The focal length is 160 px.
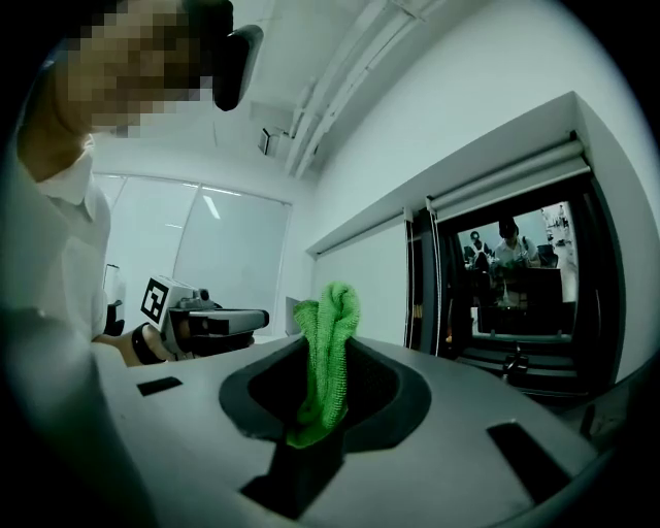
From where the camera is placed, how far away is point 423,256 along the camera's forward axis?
0.723 m

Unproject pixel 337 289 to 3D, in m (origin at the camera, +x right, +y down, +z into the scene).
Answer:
(0.005, 0.020, 0.103)

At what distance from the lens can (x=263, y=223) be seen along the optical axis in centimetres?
171.8

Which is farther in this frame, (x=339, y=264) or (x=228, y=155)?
(x=228, y=155)

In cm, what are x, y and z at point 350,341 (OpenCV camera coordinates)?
(1.3, 5.1, 9.0)

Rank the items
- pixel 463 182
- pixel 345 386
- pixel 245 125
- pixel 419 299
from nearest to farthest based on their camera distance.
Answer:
pixel 345 386
pixel 463 182
pixel 419 299
pixel 245 125

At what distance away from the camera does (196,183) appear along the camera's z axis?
1.385 meters

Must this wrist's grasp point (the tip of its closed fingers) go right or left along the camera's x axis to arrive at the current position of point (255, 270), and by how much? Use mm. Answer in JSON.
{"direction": "left", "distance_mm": 807}

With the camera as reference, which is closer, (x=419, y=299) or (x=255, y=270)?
(x=419, y=299)

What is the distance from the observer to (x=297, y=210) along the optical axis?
1.906 m

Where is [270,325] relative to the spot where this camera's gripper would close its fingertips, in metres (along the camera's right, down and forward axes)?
(-0.637, 0.662, 1.460)

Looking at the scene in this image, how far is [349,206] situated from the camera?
1043 mm

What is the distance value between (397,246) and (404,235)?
72mm

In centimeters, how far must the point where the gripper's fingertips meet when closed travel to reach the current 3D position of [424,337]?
75.6

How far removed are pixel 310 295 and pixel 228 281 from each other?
92.4 cm

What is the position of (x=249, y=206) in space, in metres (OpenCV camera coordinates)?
(-0.949, -0.624, 1.663)

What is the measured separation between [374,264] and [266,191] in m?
1.605

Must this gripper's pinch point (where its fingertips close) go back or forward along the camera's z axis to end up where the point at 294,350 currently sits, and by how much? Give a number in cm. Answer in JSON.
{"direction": "back", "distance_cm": 2.5}

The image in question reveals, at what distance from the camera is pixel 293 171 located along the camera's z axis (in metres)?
1.955

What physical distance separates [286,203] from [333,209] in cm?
86.6

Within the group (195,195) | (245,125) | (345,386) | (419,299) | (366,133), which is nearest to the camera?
(345,386)

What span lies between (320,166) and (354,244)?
159.8 centimetres

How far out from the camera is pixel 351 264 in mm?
1179

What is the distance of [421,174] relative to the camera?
0.536 m

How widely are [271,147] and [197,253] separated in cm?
159.9

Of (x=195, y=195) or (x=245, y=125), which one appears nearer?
(x=195, y=195)

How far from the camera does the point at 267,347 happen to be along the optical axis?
0.249 ft
